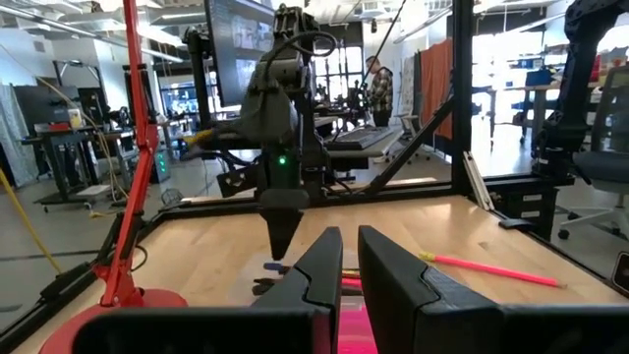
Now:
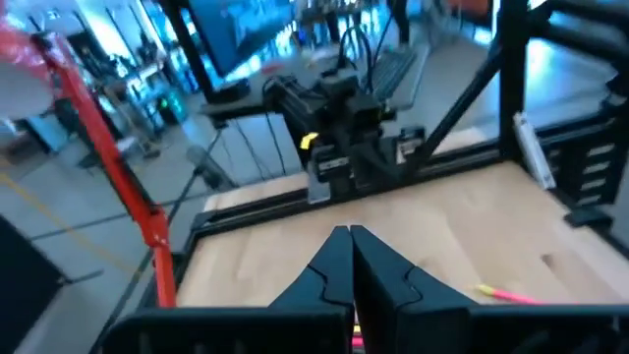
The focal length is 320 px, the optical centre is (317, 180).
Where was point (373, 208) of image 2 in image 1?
[337, 213]
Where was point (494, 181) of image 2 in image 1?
[445, 204]
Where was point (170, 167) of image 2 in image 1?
hidden
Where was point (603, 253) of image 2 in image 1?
[527, 242]
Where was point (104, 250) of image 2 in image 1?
[31, 287]
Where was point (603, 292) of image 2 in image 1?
[525, 262]
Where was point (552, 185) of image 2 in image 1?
[492, 208]
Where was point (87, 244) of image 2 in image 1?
[13, 279]
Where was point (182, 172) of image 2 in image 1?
hidden
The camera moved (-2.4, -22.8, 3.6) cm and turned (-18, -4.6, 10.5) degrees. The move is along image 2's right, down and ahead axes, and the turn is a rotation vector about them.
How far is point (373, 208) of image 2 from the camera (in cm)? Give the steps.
In image 1: (337, 213)
Lens distortion: small
Corrected for the turn = (337, 213) rotated by (18, 4.6, -10.5) degrees = (360, 105)
Shift in y = 105 − 208 = -103 px
Pixels from centre = 105 − 180 = -75 px
Depth = (focal length × move down − pixels from centre × move ahead) / shift = (320 × (-22.8) − (-75) × 3.6) / (-103) = (-7296 − (-270)) / (-103) = -7026 / (-103) = 68.2 cm
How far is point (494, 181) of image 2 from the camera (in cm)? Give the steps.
In image 1: (445, 204)
Lens distortion: small
Corrected for the turn = (445, 204) rotated by (18, 4.6, -10.5) degrees = (474, 73)
Shift in y = 73 − 181 = -108 px
Pixels from centre = 73 − 180 = -107 px
Depth = (focal length × move down − pixels from centre × move ahead) / shift = (320 × (-22.8) − (-107) × 3.6) / (-108) = (-7296 − (-385.2)) / (-108) = -6910.8 / (-108) = 64.0 cm
